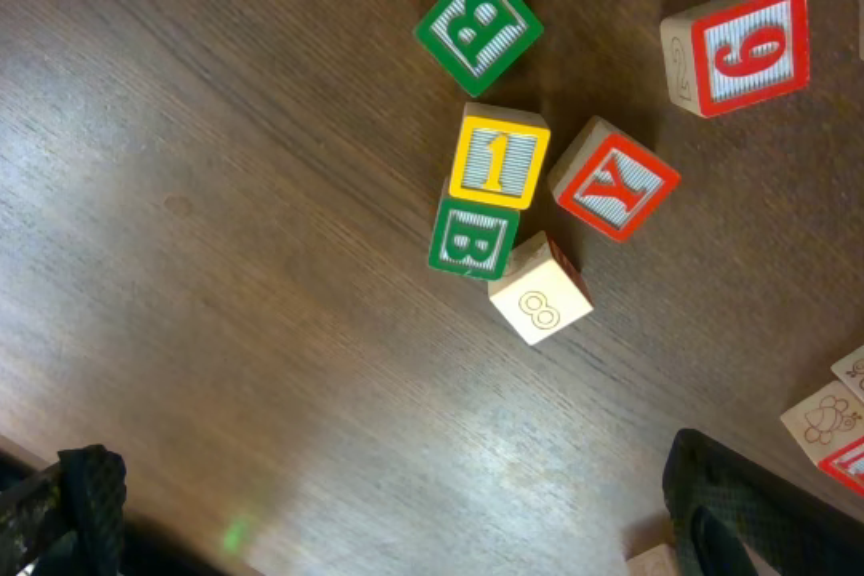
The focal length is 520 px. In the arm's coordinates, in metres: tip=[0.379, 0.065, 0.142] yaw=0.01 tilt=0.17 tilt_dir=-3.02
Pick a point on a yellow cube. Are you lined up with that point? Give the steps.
Yellow cube: pixel (503, 135)
Where the gripper would land: (429, 234)
Offset right in the image: about 0.023 m
Offset up in the image: about 0.039 m
Image right, in the arm's axes = (cos(yaw), sin(yaw)) = (cos(0.01), sin(0.01)) = (1.000, 0.010)
Image up, in the arm's axes = (-sin(yaw), cos(yaw)) = (-0.010, 1.000)
Move = offset right * image right + offset up * image up = 0.023 * (1.000, 0.010) + 0.039 * (-0.010, 1.000) = (0.023, 0.039) m
New position = tip + move = (0.379, 0.065) + (0.023, 0.039) = (0.402, 0.104) m
Distance to move = sqrt(0.023^2 + 0.039^2) = 0.045 m
Lined up (within 0.02 m)? 0.045 >= 0.02, so no
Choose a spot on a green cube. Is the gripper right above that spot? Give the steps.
Green cube: pixel (476, 32)
Where the gripper would land: (429, 234)
Offset right in the image: about 0.012 m
Offset up in the image: about 0.071 m
Image right, in the arm's axes = (cos(yaw), sin(yaw)) = (cos(0.01), sin(0.01)) = (1.000, 0.010)
Image up, in the arm's axes = (-sin(yaw), cos(yaw)) = (-0.010, 1.000)
Move = offset right * image right + offset up * image up = 0.012 * (1.000, 0.010) + 0.071 * (-0.010, 1.000) = (0.011, 0.071) m
New position = tip + move = (0.379, 0.065) + (0.011, 0.071) = (0.390, 0.136) m
Distance to move = sqrt(0.011^2 + 0.071^2) = 0.072 m
Lined up (within 0.02 m)? 0.072 >= 0.02, so no
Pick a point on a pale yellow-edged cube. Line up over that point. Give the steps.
Pale yellow-edged cube: pixel (540, 296)
Where the gripper would land: (429, 234)
Offset right in the image: about 0.046 m
Offset up in the image: about -0.023 m
Image right, in the arm's axes = (cos(yaw), sin(yaw)) = (cos(0.01), sin(0.01)) = (1.000, 0.010)
Image up, in the arm's axes = (-sin(yaw), cos(yaw)) = (-0.010, 1.000)
Move = offset right * image right + offset up * image up = 0.046 * (1.000, 0.010) + (-0.023) * (-0.010, 1.000) = (0.046, -0.023) m
New position = tip + move = (0.379, 0.065) + (0.046, -0.023) = (0.425, 0.042) m
Distance to move = sqrt(0.046^2 + (-0.023)^2) = 0.051 m
Already lined up (within 0.02 m)? 0.051 >= 0.02, so no
